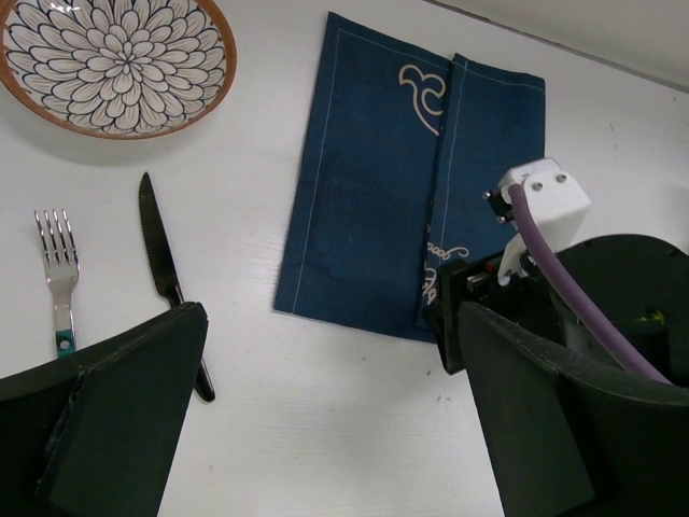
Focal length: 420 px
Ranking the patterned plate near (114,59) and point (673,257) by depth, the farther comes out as the patterned plate near (114,59).
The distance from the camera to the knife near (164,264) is 37.2 centimetres.
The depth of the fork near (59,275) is 34.6 centimetres.
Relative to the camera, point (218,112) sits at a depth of 42.9 centimetres.
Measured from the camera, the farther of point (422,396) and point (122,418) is point (422,396).
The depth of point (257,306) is 39.1 centimetres.
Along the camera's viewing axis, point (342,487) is 37.3 centimetres out.
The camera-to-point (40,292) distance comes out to 34.0 centimetres.
